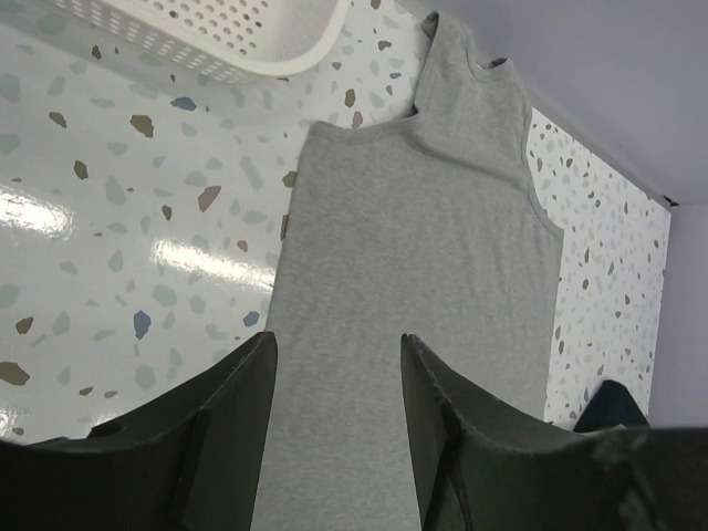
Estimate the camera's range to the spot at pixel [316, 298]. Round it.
42 cm
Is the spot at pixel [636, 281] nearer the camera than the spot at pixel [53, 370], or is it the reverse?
the spot at pixel [53, 370]
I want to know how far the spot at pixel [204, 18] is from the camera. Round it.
36 cm
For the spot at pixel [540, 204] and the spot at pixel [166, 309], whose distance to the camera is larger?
the spot at pixel [540, 204]
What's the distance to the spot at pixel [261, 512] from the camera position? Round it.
39 cm
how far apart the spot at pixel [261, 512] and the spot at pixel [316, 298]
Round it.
20 cm
